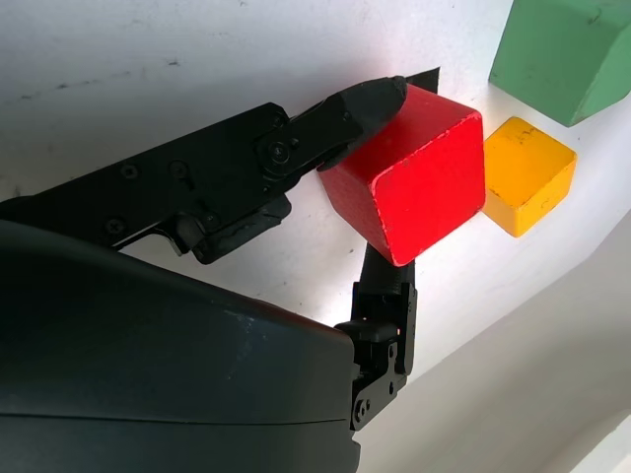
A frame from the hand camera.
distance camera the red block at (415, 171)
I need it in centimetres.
12.1 centimetres

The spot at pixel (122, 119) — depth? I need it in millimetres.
112 millimetres

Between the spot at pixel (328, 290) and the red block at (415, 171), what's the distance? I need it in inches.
5.9 inches

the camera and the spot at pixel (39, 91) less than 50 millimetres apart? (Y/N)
N

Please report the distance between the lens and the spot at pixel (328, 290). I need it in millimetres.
257 millimetres

